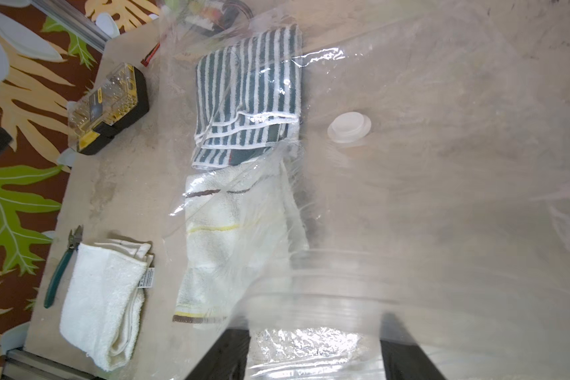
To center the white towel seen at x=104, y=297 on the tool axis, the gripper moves 33.4 centimeters left and 20.2 centimeters down.
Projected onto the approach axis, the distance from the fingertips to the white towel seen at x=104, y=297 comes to 18.9 centimeters.
